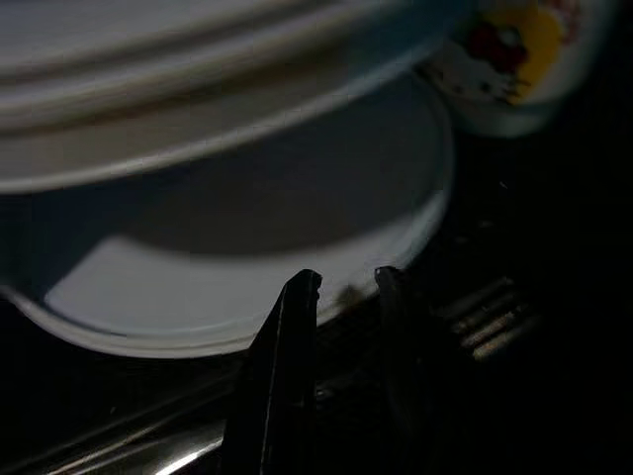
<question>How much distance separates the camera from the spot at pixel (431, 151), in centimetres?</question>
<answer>~18.3 centimetres</answer>
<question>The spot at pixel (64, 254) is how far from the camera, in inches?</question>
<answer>~6.8 inches</answer>
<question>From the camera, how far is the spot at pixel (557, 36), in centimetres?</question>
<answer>~15.4 centimetres</answer>
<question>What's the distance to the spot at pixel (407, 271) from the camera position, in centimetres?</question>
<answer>~15.3 centimetres</answer>
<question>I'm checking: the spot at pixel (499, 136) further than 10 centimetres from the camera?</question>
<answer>Yes</answer>
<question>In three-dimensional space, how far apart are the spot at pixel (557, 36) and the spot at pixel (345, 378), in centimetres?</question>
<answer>~15.0 centimetres</answer>
